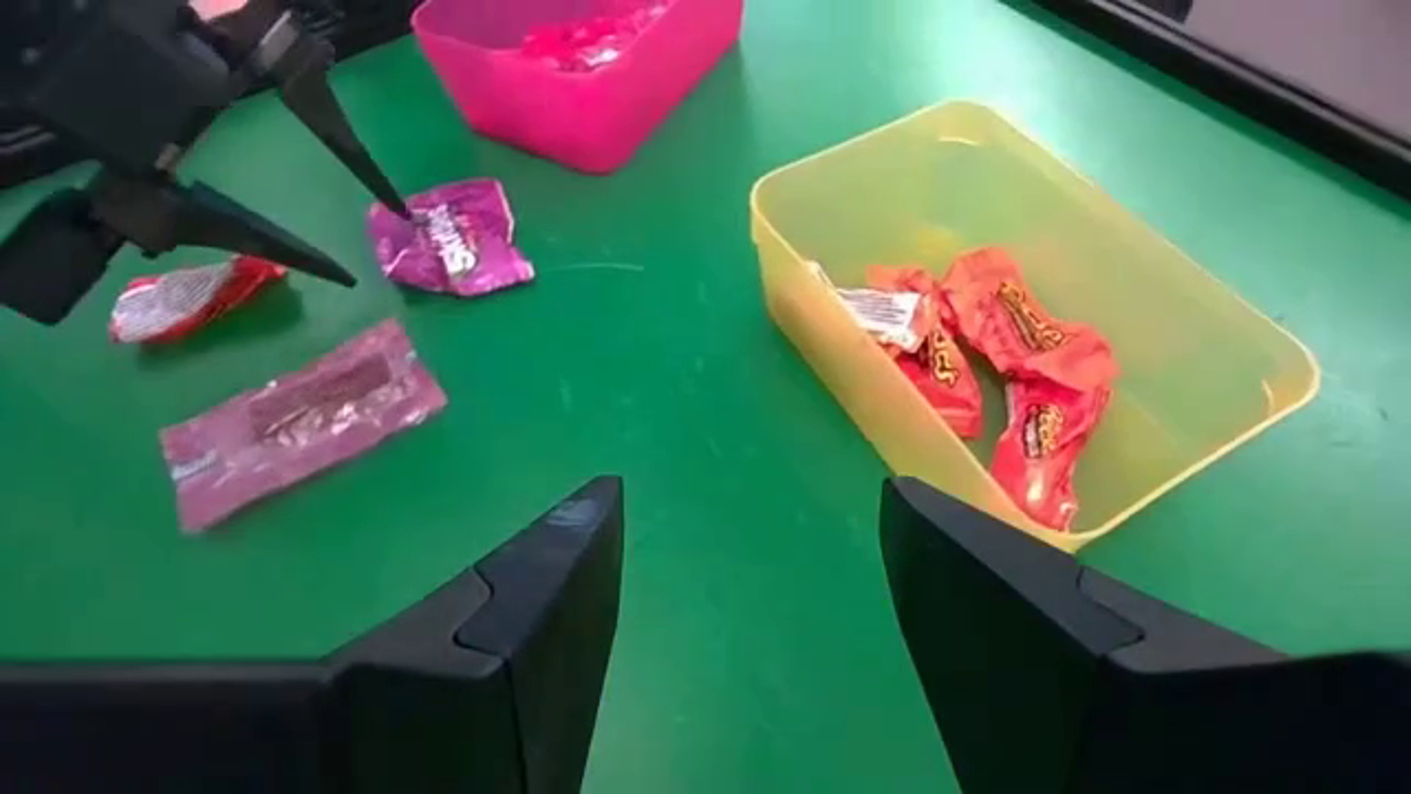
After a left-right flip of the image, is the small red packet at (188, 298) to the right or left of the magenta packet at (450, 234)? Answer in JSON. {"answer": "right"}
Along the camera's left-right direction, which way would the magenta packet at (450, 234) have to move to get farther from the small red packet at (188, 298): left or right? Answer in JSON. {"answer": "right"}
